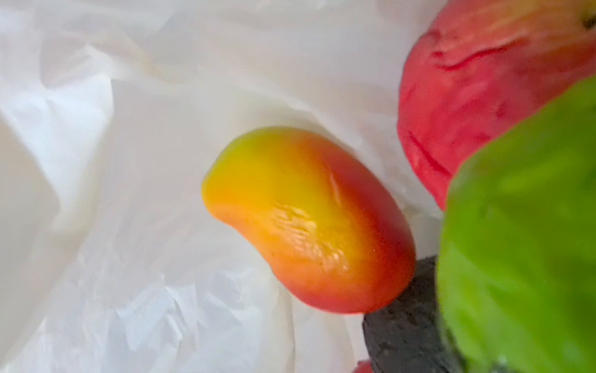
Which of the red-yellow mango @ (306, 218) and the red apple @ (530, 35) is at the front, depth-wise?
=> the red apple
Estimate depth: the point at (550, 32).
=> around 13.1 cm
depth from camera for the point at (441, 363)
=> around 20.0 cm
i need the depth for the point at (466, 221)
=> around 9.5 cm
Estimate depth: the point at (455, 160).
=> around 14.2 cm
